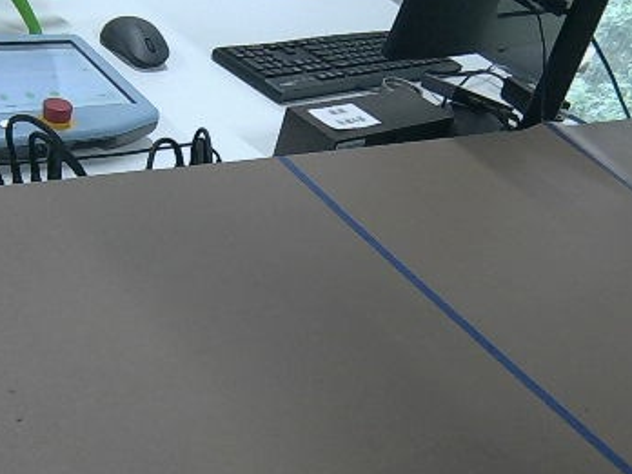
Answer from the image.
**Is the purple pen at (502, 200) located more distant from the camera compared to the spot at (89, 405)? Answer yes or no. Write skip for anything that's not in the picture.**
skip

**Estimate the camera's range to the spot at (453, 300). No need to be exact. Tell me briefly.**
Somewhere near 64 cm.

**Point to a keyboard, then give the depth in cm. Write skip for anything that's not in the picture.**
(322, 60), 125 cm

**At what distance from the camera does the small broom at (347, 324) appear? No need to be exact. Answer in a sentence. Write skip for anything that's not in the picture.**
skip

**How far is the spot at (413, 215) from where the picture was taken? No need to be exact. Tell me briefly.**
Estimated at 74 cm.

